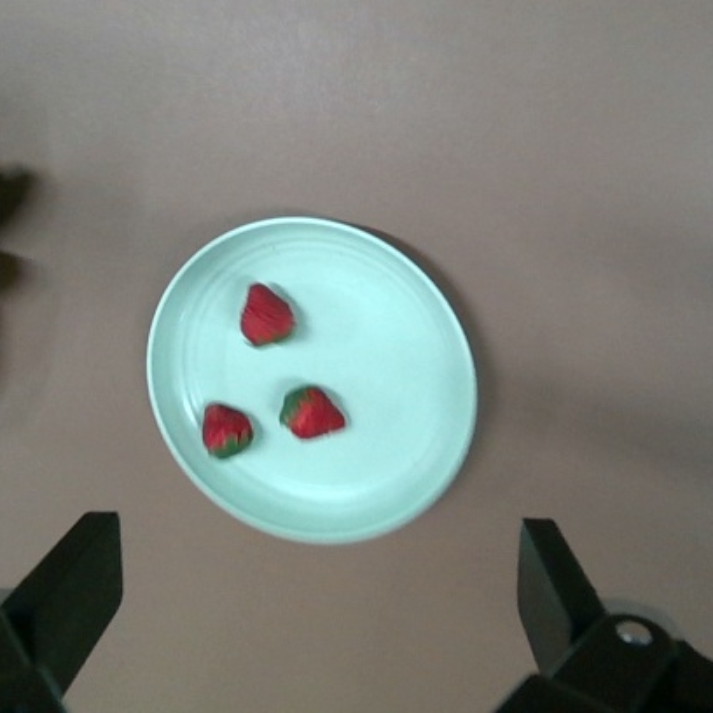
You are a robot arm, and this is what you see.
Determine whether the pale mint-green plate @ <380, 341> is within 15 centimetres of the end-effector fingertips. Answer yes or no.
no
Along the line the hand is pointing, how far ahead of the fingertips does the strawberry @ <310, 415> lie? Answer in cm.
23.3
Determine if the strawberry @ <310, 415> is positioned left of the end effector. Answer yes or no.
yes
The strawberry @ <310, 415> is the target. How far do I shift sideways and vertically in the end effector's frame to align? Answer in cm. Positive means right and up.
[-2.2, -2.5]
